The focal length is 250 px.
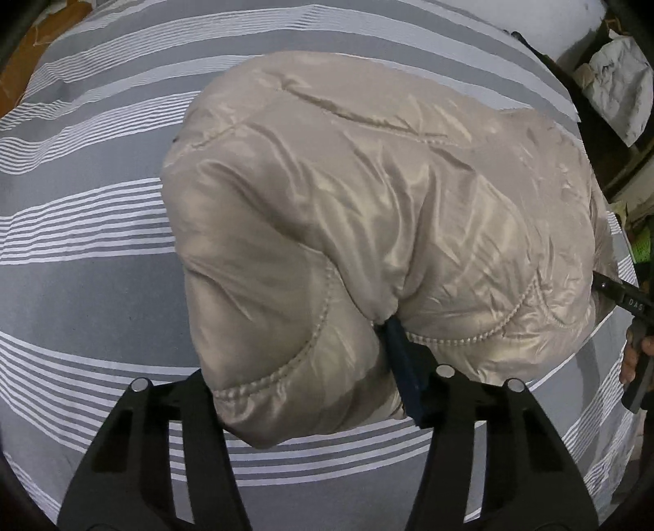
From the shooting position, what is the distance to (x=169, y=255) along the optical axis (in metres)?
0.128

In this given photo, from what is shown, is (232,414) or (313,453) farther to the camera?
(313,453)

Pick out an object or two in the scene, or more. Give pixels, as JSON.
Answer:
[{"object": "shiny beige quilted puffer jacket", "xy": [368, 213]}, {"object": "white bag", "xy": [617, 82]}]

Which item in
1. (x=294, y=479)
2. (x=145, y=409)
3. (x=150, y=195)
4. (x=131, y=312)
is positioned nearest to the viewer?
(x=145, y=409)

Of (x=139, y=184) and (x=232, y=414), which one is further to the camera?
(x=139, y=184)

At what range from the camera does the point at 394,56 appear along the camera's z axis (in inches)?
14.13

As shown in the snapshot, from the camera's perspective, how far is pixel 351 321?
87 millimetres

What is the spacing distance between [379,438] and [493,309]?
86 millimetres

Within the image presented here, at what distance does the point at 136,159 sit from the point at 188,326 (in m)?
0.156

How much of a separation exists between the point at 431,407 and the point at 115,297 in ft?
0.540

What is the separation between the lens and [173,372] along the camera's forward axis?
0.334 feet

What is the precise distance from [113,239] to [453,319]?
0.203 metres

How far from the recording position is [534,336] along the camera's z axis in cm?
9.6

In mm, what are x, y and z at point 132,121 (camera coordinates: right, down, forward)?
(-208, -152, 176)

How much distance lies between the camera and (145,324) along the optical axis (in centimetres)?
10.9

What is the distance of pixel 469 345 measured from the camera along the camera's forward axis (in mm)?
99

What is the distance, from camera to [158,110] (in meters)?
0.186

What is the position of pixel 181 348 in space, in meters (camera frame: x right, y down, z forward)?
(-0.075, 0.043, 0.108)
